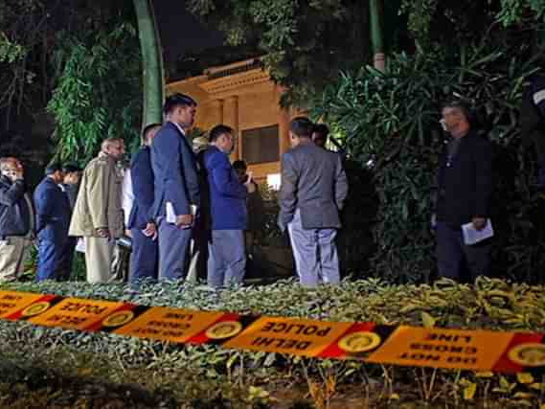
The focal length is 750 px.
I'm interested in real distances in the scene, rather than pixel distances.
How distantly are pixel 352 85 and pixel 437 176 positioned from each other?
5.97 feet

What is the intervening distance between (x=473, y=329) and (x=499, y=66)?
408cm

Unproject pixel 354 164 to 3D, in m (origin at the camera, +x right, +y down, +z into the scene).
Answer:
(0.85, -0.41, 7.72)

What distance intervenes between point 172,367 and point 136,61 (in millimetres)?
11664

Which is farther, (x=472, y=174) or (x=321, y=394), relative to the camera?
(x=472, y=174)

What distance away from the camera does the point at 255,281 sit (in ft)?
32.6

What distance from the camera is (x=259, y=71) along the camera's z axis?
83.0ft

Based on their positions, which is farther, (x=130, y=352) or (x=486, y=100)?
(x=486, y=100)

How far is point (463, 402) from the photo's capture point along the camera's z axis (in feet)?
11.2

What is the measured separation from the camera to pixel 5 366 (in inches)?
153

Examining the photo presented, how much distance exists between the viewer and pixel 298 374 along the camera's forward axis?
4002 millimetres

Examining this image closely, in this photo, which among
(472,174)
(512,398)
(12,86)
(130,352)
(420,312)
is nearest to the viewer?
(512,398)

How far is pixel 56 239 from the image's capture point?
9608 millimetres

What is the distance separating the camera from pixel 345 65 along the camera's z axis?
12347mm

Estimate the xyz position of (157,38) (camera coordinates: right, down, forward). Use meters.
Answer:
(-1.96, -2.82, 12.68)

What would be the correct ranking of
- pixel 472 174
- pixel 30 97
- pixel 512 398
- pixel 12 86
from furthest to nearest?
pixel 30 97
pixel 12 86
pixel 472 174
pixel 512 398

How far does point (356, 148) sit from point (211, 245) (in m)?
1.90

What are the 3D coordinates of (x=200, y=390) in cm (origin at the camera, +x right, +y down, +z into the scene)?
(-33, 86, 344)

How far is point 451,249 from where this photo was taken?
6.16 m

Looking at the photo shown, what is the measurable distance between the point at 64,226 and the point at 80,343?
485 cm

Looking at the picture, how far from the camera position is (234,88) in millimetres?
26701

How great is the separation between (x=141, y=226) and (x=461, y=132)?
3035 mm

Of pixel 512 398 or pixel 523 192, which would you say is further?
pixel 523 192
